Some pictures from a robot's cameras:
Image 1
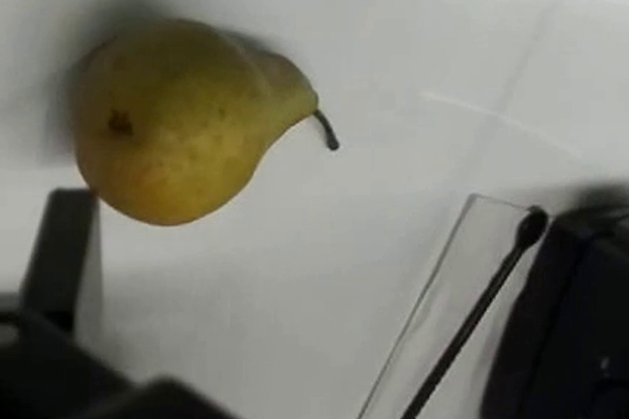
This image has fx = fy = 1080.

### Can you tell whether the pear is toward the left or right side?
left

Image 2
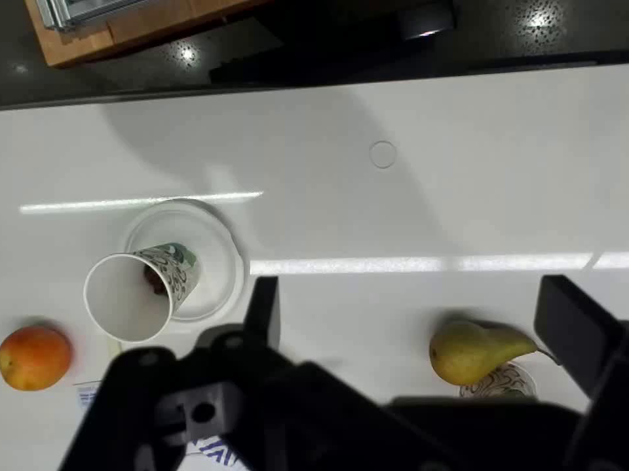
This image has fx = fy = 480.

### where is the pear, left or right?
right

